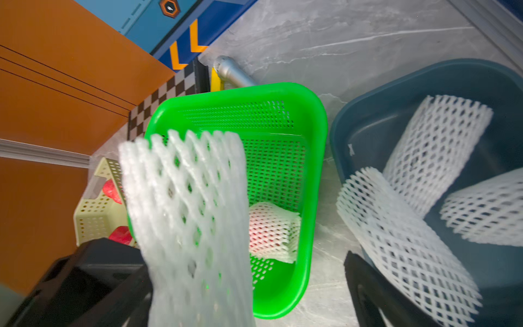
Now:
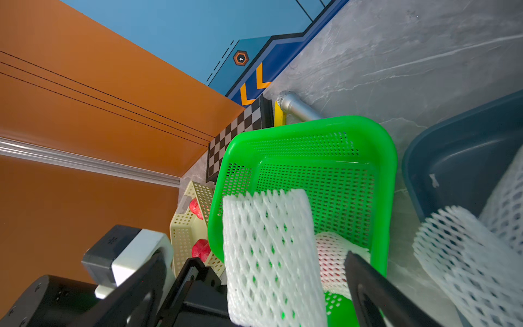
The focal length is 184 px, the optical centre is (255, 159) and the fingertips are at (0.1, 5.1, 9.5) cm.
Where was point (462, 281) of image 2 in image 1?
[372, 227]
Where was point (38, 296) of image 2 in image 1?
out of view
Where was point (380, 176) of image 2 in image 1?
[312, 143]
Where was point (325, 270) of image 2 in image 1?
[260, 238]
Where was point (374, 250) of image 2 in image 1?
[305, 213]
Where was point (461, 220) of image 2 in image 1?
[370, 179]
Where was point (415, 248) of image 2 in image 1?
[338, 205]
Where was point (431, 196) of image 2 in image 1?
[348, 163]
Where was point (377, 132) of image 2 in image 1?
[311, 100]
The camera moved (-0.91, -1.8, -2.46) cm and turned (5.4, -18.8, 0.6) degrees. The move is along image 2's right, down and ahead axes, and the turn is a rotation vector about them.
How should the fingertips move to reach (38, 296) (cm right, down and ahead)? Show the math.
Same point in image 1: out of view, so can't triangulate
Estimated depth: about 15.5 cm
Right of the camera: about -18.4 cm
Down from the camera: about 10.8 cm
From the fingertips = (right, down, depth) - fingertips = (-18.4, 10.8, 15.5) - (0.1, 5.1, 9.5) = (-18.5, 5.7, 6.0) cm
Between the fingers? no
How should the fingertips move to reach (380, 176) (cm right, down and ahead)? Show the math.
Same point in image 1: (312, 143)
Lens distortion: small, but non-square pixels can throw off triangulation
Estimated depth: about 20.5 cm
Right of the camera: about 13.9 cm
Down from the camera: about 1.7 cm
From the fingertips = (right, down, depth) - fingertips = (13.9, 1.7, 20.5) - (0.1, 5.1, 9.5) = (13.8, -3.4, 11.0) cm
Between the fingers? no
